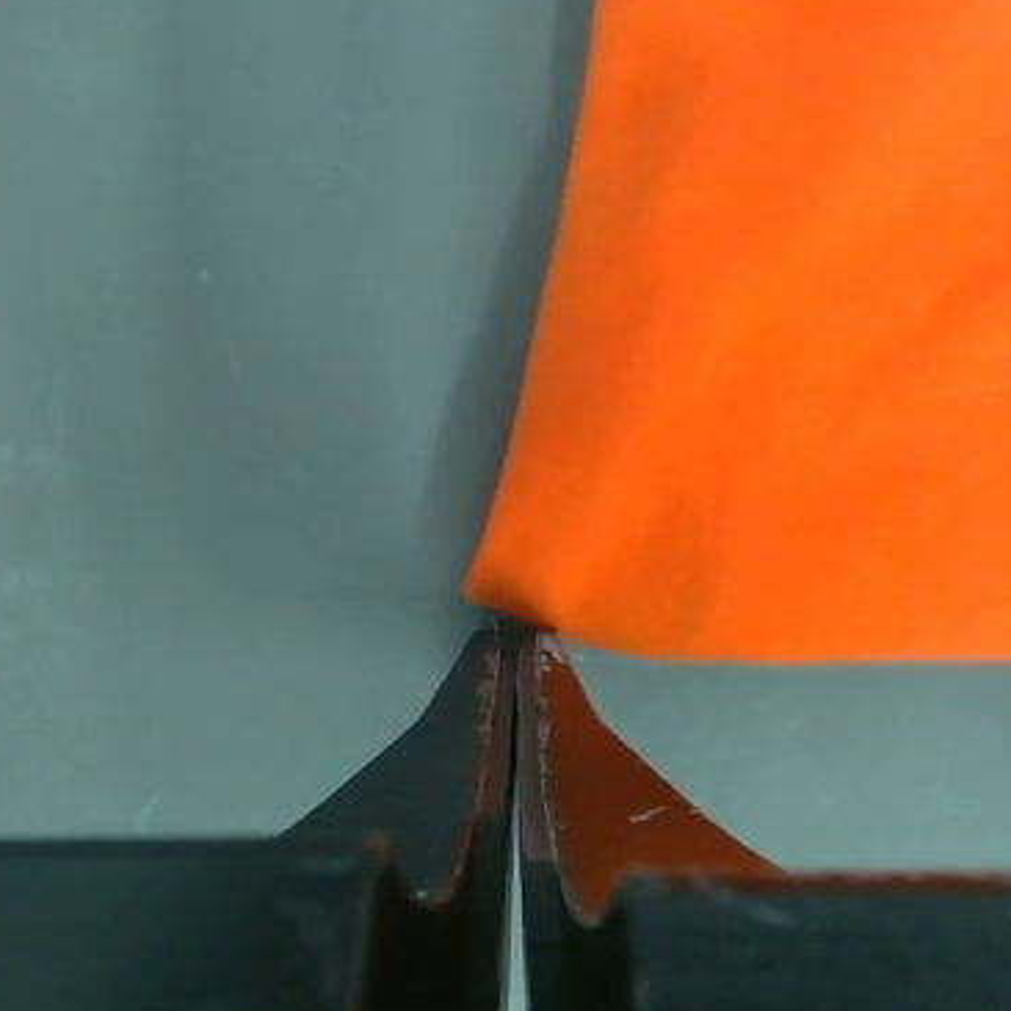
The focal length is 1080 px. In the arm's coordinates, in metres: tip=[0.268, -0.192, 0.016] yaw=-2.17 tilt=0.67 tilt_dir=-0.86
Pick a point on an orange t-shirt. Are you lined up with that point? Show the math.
Orange t-shirt: at (957, 343)
Going straight down, the gripper lands at: (510, 647)
Offset right in the picture ≈ 0.058 m
Offset up in the picture ≈ 0.043 m
Picture right, in the arm's axes = (cos(yaw), sin(yaw)) = (cos(-2.17), sin(-2.17)) = (-0.564, -0.826)
Picture up, in the arm's axes = (-sin(yaw), cos(yaw)) = (0.826, -0.564)
Move = offset right · picture right + offset up · picture up = 0.058 · (-0.564, -0.826) + 0.043 · (0.826, -0.564) = (0.003, -0.072) m
New position = tip + move = (0.268, -0.192) + (0.003, -0.072) = (0.271, -0.264) m
Distance to move = √(0.003² + (-0.072)²) = 0.072 m
Lined up (within 0.02 m)? 0.072 ≥ 0.02, so no
